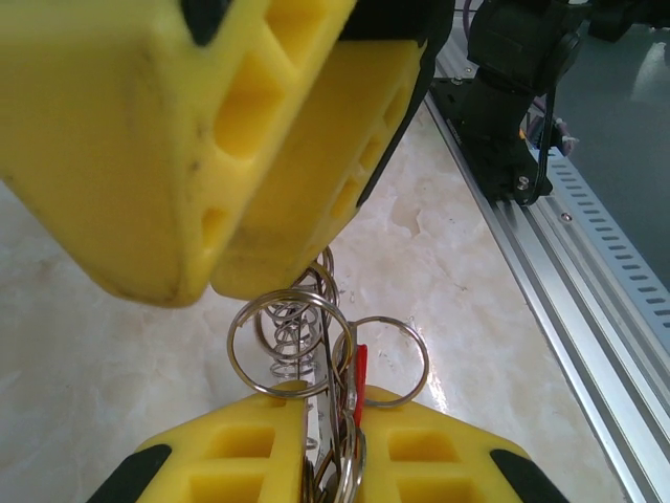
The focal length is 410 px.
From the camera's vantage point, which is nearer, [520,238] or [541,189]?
[520,238]

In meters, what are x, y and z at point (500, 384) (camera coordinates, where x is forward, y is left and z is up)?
(0.279, -0.118, -0.088)

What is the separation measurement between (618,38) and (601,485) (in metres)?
0.672

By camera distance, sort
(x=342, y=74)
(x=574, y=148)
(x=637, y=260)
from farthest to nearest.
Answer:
(x=574, y=148) → (x=637, y=260) → (x=342, y=74)

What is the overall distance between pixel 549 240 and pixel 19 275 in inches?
16.75

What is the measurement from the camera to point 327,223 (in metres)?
0.090

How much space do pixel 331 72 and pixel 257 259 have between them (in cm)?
4.2

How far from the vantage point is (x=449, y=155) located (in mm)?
424

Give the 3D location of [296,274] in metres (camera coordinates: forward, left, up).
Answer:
(0.088, 0.007, -0.004)

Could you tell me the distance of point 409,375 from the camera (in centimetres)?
27.6

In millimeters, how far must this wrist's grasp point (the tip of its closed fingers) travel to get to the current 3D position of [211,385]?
187

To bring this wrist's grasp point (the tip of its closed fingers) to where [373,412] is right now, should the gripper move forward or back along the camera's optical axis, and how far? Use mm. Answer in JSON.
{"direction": "back", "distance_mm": 17}

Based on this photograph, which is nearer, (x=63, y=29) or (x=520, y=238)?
(x=63, y=29)

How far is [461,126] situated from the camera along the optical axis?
1.440 feet

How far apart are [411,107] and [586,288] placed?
314 mm

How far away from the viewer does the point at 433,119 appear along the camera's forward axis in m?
0.463

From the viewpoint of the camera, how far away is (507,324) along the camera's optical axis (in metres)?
0.308

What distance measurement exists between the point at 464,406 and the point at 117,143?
0.906ft

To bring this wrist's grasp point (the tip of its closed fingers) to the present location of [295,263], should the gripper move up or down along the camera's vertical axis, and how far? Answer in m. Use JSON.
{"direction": "up", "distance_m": 0.032}

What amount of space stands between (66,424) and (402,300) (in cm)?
23.0

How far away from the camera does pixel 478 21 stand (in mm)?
350

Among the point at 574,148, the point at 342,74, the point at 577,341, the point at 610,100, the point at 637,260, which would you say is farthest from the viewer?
the point at 610,100

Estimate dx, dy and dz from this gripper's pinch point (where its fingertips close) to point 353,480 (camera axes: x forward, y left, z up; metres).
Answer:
(-0.026, -0.003, -0.003)

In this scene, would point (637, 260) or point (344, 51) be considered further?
point (637, 260)

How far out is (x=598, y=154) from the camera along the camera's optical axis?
454 mm

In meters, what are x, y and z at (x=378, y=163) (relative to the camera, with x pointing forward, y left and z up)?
(0.100, -0.012, 0.022)

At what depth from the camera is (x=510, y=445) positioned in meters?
0.066
